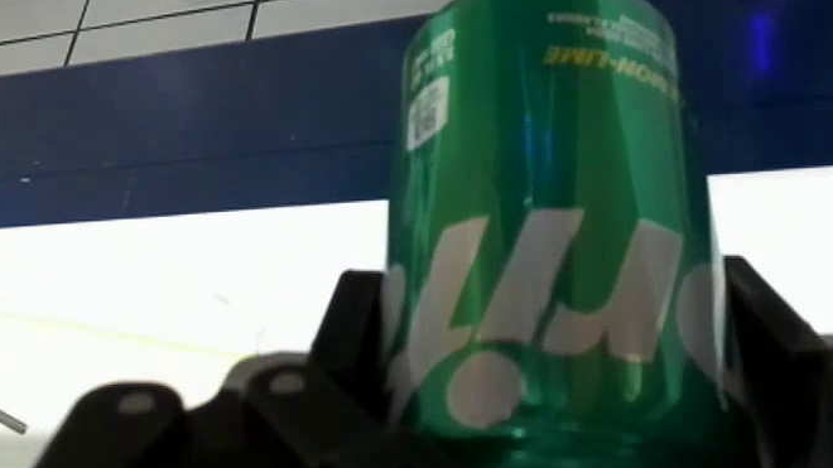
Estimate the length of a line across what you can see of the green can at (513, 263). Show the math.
Real size ≈ 5.1 cm
Edge pixels: (383, 289), (711, 226)
Size in pixels = sqrt((711 - 383)^2 + (289 - 226)^2) = 334 px
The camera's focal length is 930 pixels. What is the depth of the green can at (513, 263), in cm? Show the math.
Depth = focal length * real size / size in pixels = 930 * 5.1 / 334 = 14.2 cm
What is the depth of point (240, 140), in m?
0.31
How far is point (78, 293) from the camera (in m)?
0.36
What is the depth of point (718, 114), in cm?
26.0
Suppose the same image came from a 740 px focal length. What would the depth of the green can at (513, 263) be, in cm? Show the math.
Depth = focal length * real size / size in pixels = 740 * 5.1 / 334 = 11.3 cm
